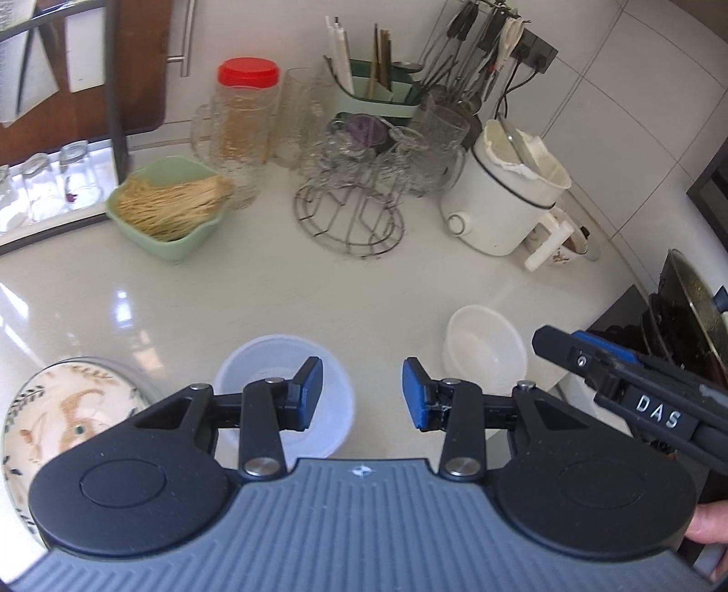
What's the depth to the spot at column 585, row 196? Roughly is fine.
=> 35 inches
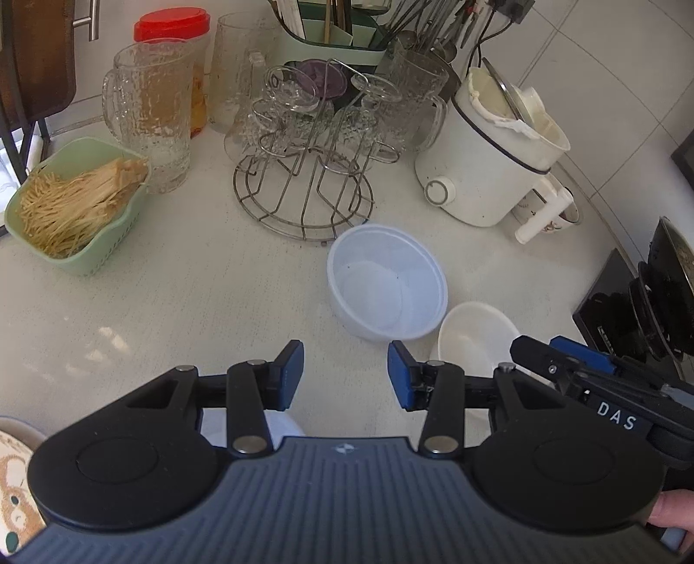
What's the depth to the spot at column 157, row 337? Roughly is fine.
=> 9 inches
